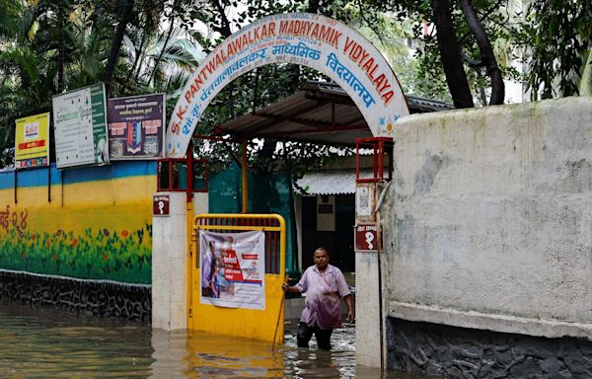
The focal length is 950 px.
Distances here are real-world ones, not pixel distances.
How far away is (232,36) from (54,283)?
6.99 m

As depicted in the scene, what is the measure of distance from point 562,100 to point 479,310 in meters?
2.25

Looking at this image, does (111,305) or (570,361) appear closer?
(570,361)

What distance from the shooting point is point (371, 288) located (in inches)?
425

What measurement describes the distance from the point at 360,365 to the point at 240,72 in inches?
184

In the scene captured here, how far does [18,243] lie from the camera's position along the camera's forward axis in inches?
768

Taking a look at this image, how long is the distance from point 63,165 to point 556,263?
1074 cm

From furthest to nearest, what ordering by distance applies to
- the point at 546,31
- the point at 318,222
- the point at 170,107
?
the point at 318,222, the point at 170,107, the point at 546,31

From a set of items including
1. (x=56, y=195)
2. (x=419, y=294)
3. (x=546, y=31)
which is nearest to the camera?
(x=419, y=294)

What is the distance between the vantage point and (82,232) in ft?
56.1

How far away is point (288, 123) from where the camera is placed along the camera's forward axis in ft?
49.3

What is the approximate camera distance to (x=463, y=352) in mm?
9688

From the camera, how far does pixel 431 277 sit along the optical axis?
10.2 metres

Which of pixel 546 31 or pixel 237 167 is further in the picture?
pixel 237 167

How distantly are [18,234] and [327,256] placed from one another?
988 centimetres

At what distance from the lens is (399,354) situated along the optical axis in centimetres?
1048

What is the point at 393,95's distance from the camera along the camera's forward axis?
11.1 meters

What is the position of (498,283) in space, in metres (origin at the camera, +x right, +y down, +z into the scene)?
(2.00, 0.93, 9.39)

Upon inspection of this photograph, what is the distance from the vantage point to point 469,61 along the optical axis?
15414 mm

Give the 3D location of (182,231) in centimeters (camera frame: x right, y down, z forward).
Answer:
(-173, 64, 1442)

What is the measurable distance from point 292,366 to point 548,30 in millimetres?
5379

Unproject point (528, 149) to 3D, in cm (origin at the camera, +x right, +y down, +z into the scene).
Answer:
(224, -39, 916)
